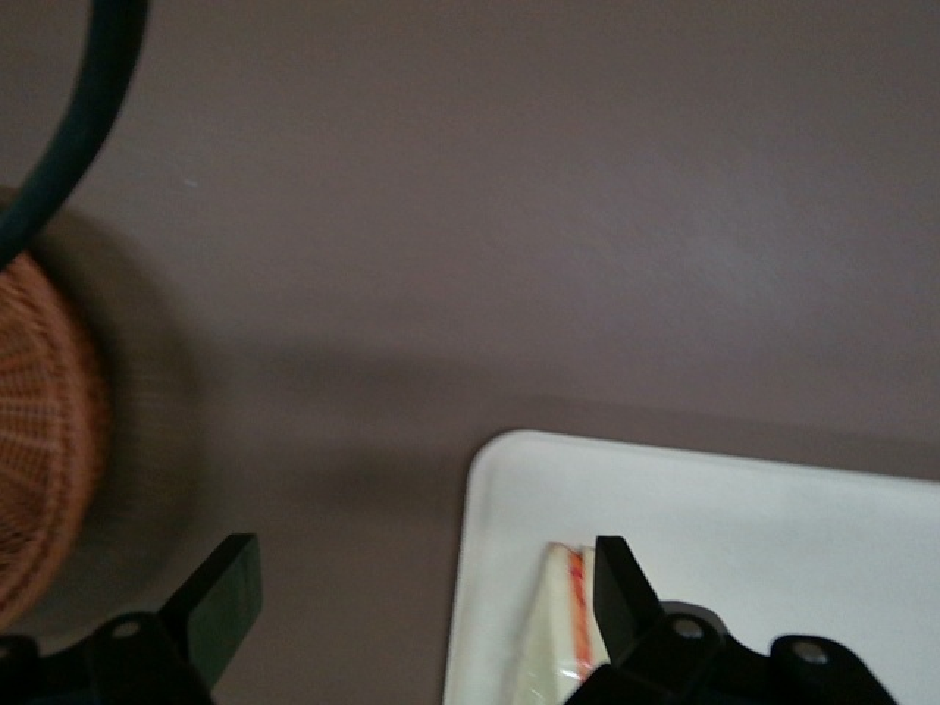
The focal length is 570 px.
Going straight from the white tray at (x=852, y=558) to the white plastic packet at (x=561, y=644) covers 17.7 centimeters.
